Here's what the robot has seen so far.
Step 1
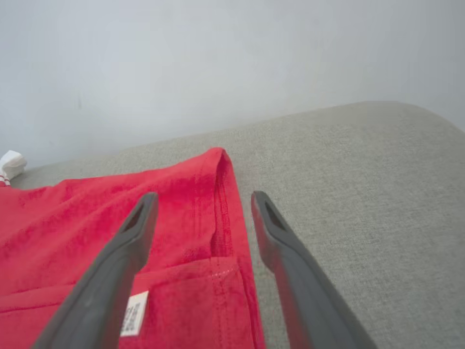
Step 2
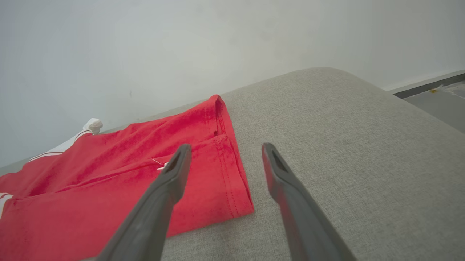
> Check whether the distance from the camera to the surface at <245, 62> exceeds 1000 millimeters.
no
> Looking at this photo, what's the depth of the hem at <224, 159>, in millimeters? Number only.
185
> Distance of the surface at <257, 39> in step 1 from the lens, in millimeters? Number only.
418
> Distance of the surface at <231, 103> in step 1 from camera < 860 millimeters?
yes
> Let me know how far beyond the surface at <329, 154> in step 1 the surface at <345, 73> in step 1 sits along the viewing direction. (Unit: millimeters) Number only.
268
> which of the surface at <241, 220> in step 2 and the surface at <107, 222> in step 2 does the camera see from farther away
surface at <107, 222> in step 2
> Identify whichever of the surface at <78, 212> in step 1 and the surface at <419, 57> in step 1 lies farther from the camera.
surface at <419, 57> in step 1
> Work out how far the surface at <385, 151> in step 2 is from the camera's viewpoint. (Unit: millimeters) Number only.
173
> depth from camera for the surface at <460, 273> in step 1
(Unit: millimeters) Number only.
144
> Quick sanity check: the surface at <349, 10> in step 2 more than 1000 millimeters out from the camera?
no
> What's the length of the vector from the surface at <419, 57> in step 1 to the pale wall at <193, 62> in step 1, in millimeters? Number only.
433
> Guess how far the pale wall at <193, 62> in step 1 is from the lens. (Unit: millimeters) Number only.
426
